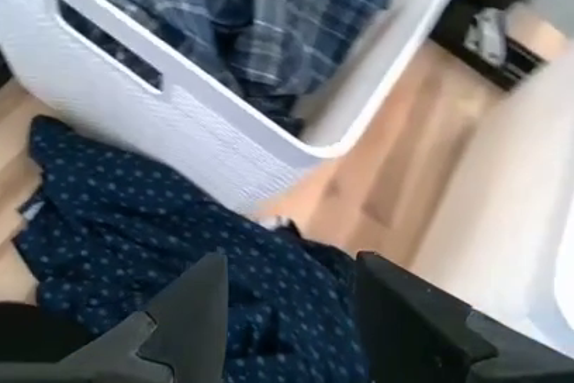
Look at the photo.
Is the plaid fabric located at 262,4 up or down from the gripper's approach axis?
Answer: up
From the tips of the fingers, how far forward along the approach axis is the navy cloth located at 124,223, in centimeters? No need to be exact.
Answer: about 23cm
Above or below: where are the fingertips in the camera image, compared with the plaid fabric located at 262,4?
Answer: below
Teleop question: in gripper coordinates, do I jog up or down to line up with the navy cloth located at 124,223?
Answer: down
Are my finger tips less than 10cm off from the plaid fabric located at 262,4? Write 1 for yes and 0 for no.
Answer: 0
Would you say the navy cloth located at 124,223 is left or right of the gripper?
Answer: left
